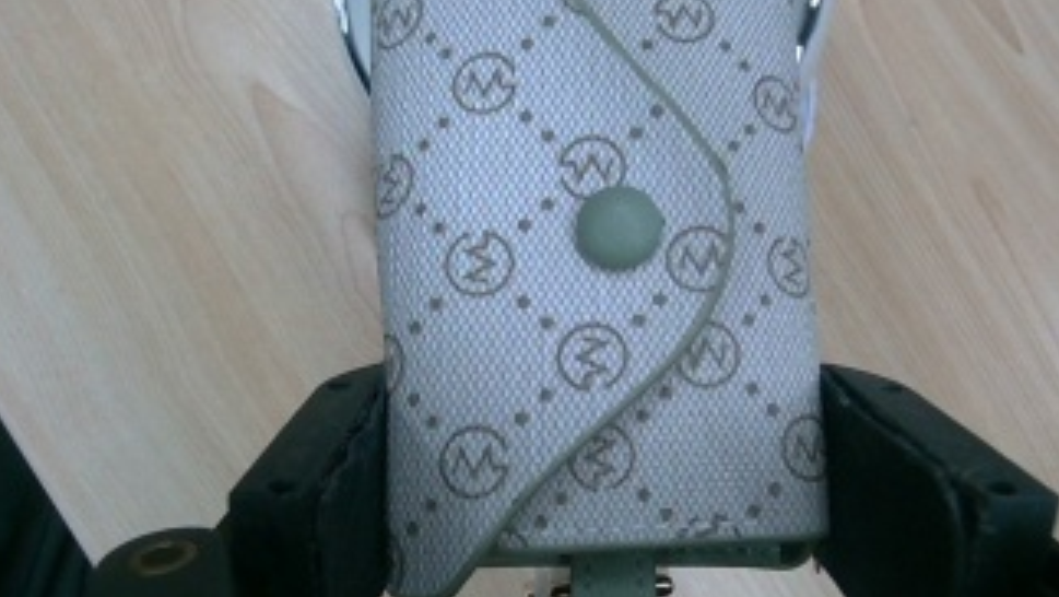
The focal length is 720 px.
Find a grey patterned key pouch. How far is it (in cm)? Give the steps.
Position in the image: (591, 100)
Edge pixels: (384, 304), (807, 290)
Apparent size = √((807 - 384)² + (304 - 290)²) = 423 px
Real size ≈ 5.2 cm
Depth = focal length · real size / apparent size = 720 · 5.2 / 423 = 8.9 cm
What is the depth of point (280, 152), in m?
0.254
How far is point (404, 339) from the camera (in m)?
0.085
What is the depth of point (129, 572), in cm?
6.3
